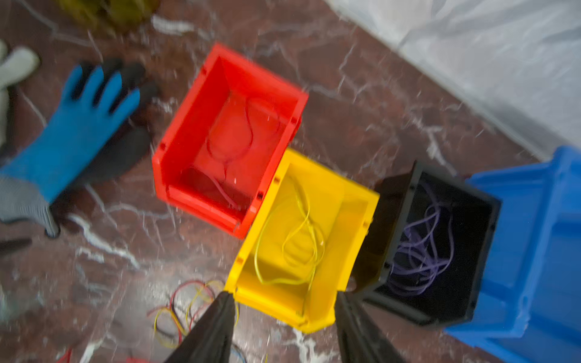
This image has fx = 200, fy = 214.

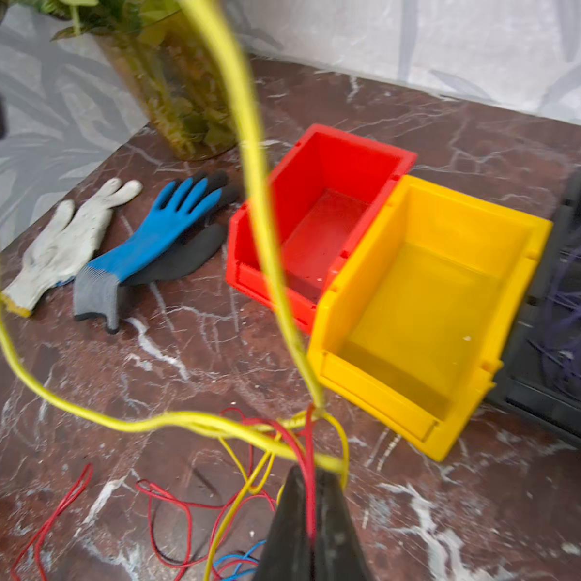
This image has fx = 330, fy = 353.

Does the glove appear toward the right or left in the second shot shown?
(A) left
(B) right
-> A
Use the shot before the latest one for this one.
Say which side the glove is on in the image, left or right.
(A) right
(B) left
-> B
